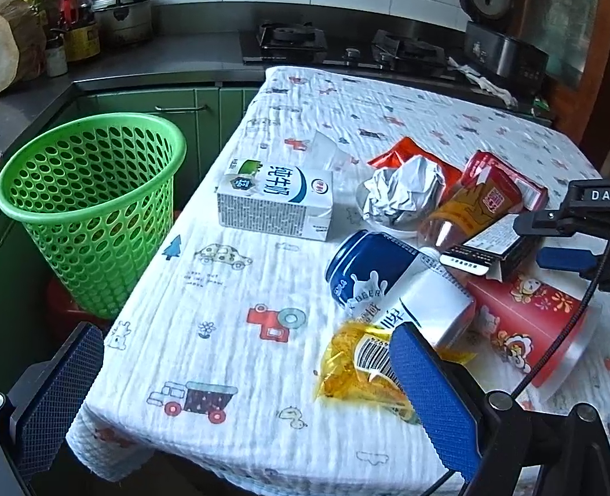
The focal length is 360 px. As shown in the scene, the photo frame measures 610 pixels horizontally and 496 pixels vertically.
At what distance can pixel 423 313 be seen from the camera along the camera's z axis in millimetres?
233

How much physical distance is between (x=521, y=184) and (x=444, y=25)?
127.1 centimetres

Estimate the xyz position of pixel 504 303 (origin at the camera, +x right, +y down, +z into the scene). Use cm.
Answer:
(15.6, 4.4, 24.4)

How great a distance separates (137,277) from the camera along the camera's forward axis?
1.455 ft

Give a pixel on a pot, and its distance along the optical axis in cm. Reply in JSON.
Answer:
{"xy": [123, 19], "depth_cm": 82.9}

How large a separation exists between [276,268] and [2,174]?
386mm

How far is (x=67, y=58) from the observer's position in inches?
29.21

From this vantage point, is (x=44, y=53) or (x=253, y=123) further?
(x=44, y=53)

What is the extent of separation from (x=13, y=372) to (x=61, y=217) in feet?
1.234

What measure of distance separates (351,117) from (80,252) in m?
0.462

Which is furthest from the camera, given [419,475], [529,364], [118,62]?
[118,62]

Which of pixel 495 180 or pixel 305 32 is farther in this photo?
pixel 305 32

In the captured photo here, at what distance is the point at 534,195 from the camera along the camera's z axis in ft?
1.170

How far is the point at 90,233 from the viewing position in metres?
0.345

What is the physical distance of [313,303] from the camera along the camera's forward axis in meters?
0.292

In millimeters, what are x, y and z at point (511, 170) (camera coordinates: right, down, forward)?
(257, -89, 379)

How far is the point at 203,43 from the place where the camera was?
967 mm

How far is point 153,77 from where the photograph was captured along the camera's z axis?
0.738 metres
